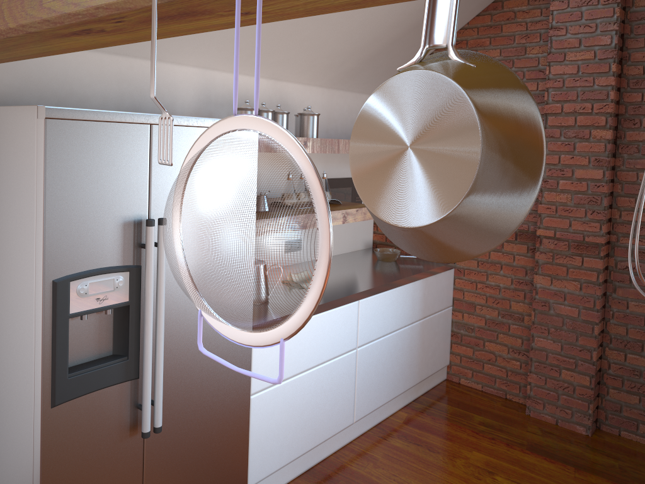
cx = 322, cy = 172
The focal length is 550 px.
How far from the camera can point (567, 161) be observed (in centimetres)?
336

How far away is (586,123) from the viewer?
329 cm

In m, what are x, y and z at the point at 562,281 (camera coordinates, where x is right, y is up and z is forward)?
(1.47, -0.67, 3.39)

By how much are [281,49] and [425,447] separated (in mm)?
2401

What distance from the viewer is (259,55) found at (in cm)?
63

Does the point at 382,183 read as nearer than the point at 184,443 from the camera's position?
Yes

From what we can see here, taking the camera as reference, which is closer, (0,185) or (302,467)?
(0,185)

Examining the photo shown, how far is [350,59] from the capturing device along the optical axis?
365cm

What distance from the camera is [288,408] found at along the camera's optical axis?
2.69 meters

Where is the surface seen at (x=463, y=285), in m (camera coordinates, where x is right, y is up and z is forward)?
(1.01, -0.81, 3.95)

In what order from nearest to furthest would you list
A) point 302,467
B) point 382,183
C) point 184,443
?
1. point 382,183
2. point 184,443
3. point 302,467

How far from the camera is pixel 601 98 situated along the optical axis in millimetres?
3235

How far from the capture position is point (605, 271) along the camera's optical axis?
3313 mm

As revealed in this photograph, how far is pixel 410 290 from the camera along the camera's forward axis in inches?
139

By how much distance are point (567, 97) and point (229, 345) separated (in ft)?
7.99

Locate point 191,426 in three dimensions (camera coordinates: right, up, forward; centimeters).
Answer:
(-53, -102, 222)

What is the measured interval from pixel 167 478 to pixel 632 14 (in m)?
3.39

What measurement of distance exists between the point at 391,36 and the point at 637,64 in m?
1.47

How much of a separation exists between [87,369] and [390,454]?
1.87m

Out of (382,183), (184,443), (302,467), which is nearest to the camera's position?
(382,183)

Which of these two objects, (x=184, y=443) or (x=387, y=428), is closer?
(x=184, y=443)

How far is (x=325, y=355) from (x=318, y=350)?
0.07m

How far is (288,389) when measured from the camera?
2673 millimetres
